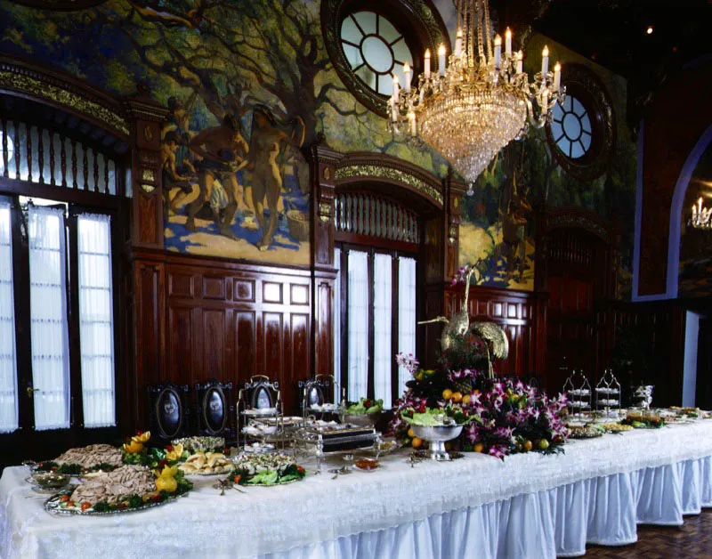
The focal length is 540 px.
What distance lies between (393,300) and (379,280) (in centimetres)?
50

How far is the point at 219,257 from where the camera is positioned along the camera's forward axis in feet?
23.9

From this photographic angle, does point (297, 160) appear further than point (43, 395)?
Yes

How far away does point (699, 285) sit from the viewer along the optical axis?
39.7ft

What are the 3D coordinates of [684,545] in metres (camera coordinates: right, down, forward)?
(3.13, 2.53, 5.14)

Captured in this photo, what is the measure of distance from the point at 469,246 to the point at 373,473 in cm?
734

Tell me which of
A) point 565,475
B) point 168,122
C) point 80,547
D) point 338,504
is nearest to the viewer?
point 80,547

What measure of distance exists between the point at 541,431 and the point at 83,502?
3.49m

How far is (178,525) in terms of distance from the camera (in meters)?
2.89

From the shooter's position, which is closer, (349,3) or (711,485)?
(711,485)

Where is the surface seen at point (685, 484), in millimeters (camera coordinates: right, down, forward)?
(3747, 2331, 6125)

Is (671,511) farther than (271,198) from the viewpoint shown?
No

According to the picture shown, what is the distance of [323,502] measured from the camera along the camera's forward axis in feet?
10.9

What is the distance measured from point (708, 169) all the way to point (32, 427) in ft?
45.2

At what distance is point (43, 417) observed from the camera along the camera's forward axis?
638 centimetres

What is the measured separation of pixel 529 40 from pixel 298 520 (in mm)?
10913

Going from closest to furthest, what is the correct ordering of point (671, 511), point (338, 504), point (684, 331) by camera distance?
point (338, 504) < point (671, 511) < point (684, 331)

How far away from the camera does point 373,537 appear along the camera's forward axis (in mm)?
3633

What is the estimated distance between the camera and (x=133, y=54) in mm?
6648

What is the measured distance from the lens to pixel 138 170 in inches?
261

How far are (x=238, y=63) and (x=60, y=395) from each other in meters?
4.89

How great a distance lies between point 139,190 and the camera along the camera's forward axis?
663 cm

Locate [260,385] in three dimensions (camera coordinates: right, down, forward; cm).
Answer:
(-127, 141, 717)
